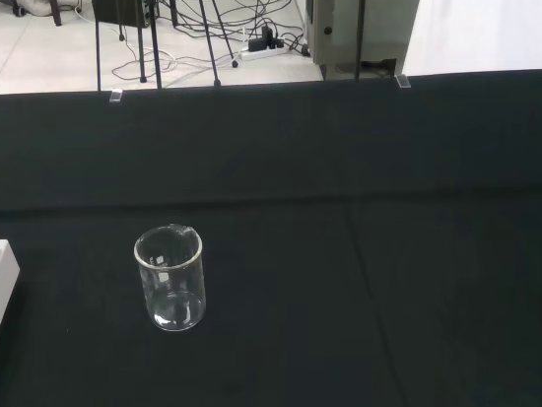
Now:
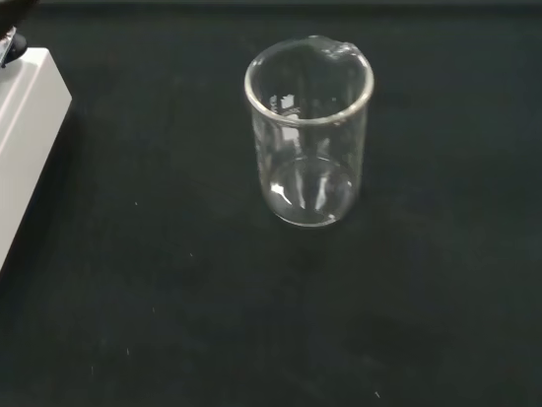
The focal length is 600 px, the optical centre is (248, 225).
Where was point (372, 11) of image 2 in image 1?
[212, 204]
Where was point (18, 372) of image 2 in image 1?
out of view
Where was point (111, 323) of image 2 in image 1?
[56, 404]
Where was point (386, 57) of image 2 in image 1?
[222, 231]
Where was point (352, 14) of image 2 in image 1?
[200, 206]
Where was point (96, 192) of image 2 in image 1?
[39, 327]
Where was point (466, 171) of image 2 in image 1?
[269, 293]
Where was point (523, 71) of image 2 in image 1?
[301, 234]
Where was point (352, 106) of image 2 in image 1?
[192, 258]
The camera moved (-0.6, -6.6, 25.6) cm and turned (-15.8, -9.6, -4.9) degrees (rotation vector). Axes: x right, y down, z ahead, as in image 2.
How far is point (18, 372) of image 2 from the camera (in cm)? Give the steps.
Match in image 1: out of view, so can't triangulate
Depth by eye ~ 33.9 cm
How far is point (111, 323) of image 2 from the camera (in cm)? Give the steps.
Match in image 1: (56, 404)
Lens distortion: small
Without the rotation = (56, 404) rotated by (15.8, 9.6, 4.9) degrees = (161, 218)
Disparity in y = 218 - 323 = -105 px
Pixels from centre = 218 - 225 = -7 px
Depth = (focal length * move down - pixels from centre * move ahead) / disparity = (600 * (-6.6) - (-7) * 25.6) / (-105) = (-3960 - (-179.2)) / (-105) = -3780.8 / (-105) = 36.0 cm
